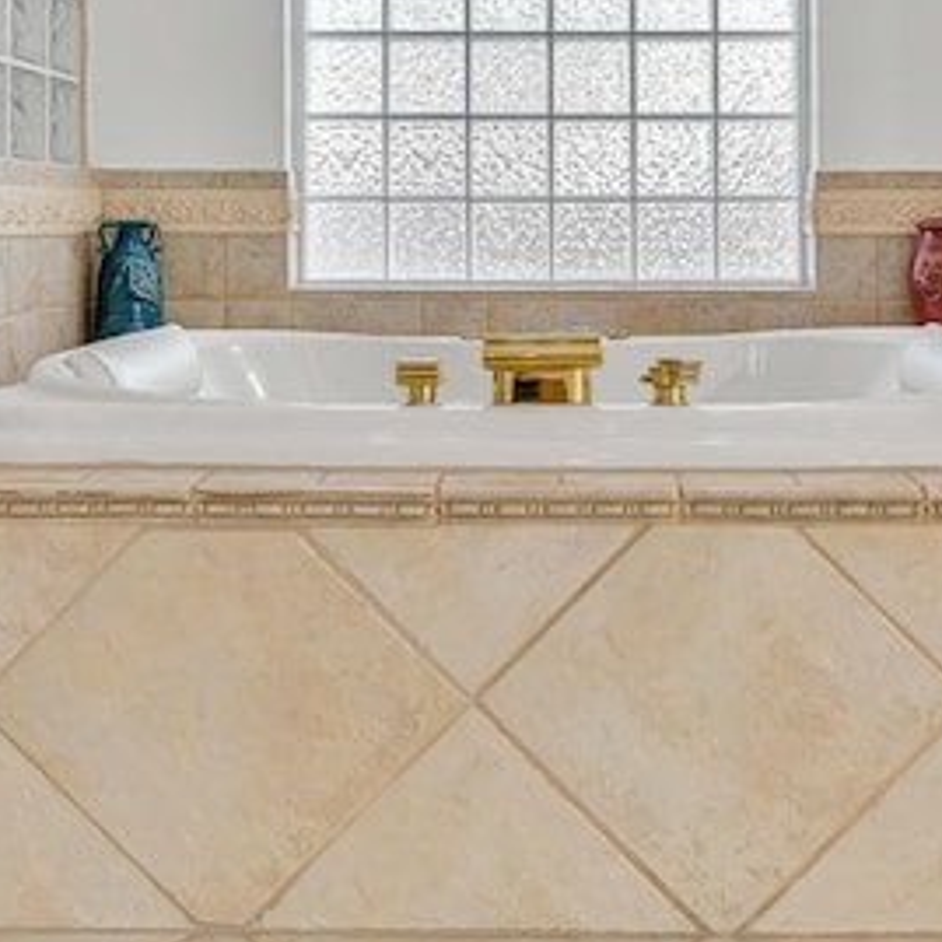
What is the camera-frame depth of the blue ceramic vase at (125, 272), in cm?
267.8
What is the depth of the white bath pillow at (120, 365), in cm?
232.8
